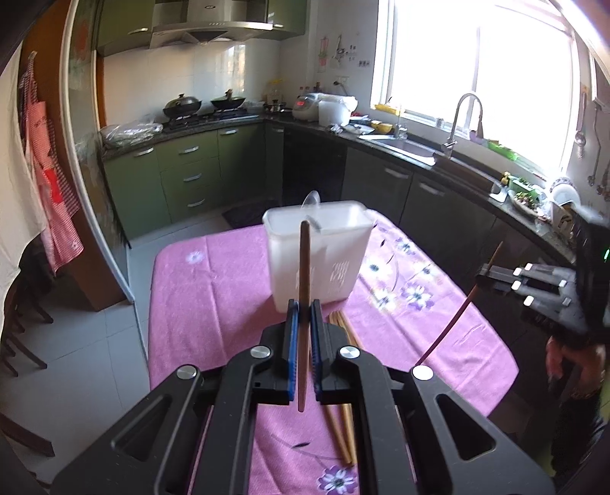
Input: Pick the farther one: the brown chopstick at (304, 305) or the surface at (483, 218).
Output: surface at (483, 218)
Input: Pick the farther one: the white utensil holder at (317, 259) or the purple flowered cloth at (214, 289).
Output: purple flowered cloth
Input: Pick the farther one: the surface at (296, 120) or the surface at (297, 86).
Output: surface at (297, 86)
Input: Pick the farther one: the surface at (376, 180) or the surface at (136, 102).
Output: surface at (136, 102)
Input: Need depth of the surface at (117, 348) from the camera. [mm] A rough figure will do. Digits only.
Output: 902
Input: How far back from the lens is the surface at (128, 331)? [mm] A rough figure will do. Digits only.
Output: 1002
Input: Q: distance between the white utensil holder at (317, 259) and the surface at (128, 331)? [mm] A rough figure will do. Digits only.
Output: 1304
Input: The brown chopstick at (304, 305) and the surface at (376, 180): distance? [mm] A rough figure will do. Digits only.
Output: 1080
